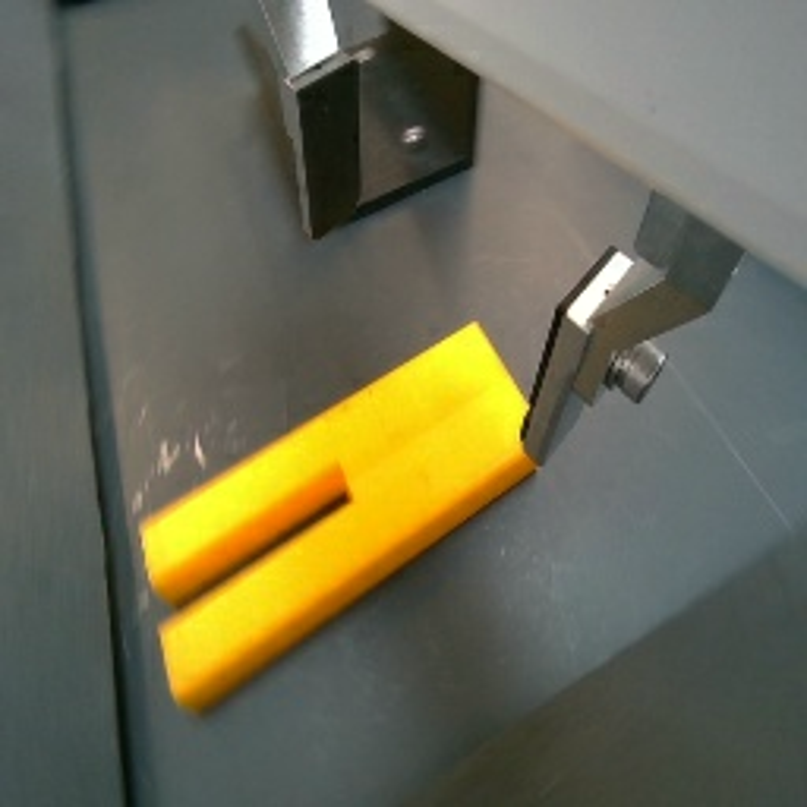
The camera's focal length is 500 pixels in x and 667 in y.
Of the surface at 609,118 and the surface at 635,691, the surface at 609,118 is higher.
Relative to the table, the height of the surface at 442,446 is 0.8 in.
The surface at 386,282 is 0.0 in above the table.
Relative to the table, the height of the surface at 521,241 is 0.0 in.
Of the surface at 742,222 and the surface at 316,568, the surface at 742,222 is higher.
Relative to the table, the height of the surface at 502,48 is 5.9 in.
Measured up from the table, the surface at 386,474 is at 0.8 in.
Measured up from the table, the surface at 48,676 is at 0.9 in.
